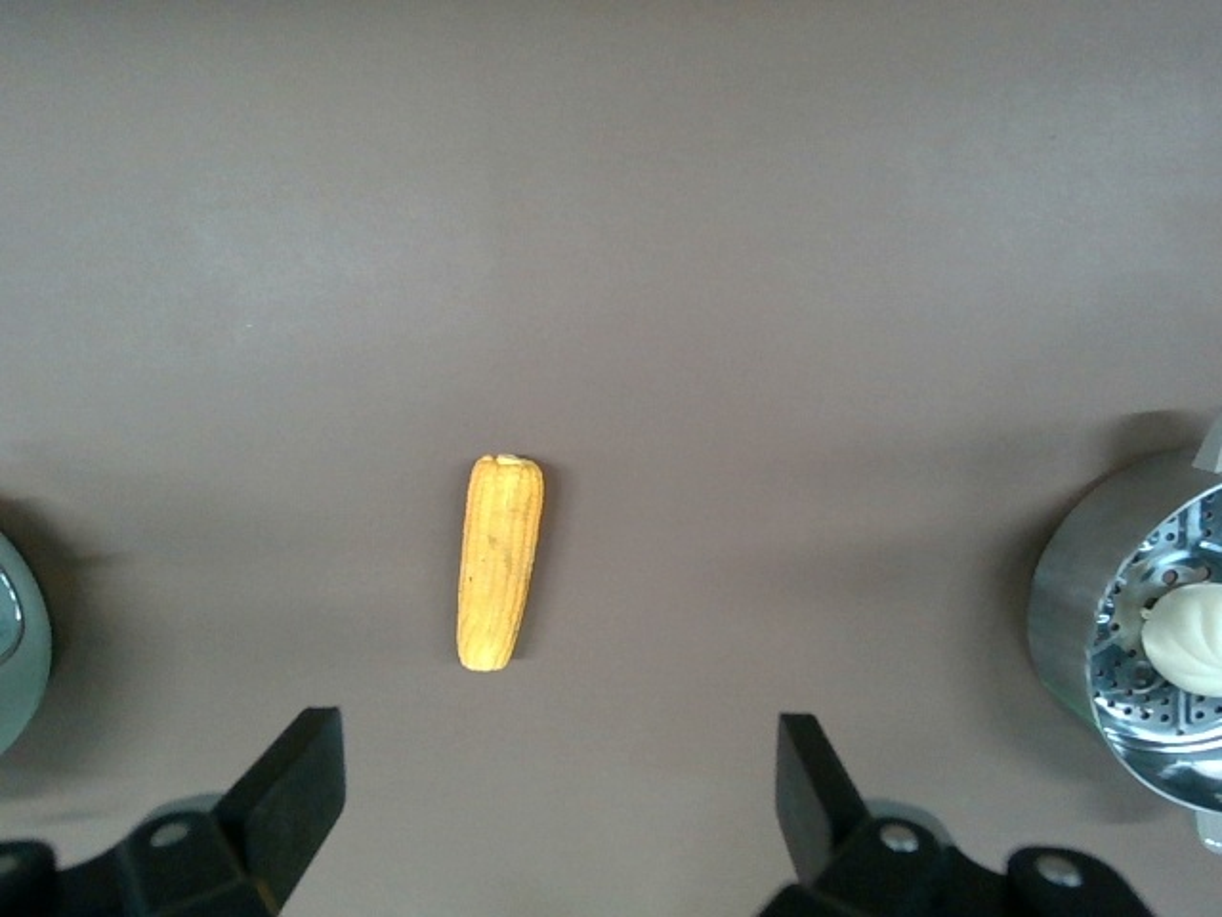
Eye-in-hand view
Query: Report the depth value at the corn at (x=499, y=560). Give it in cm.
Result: about 49.9 centimeters
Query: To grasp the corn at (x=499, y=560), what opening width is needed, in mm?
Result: about 49 millimeters
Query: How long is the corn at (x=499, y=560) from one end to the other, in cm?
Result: about 15.4 centimeters
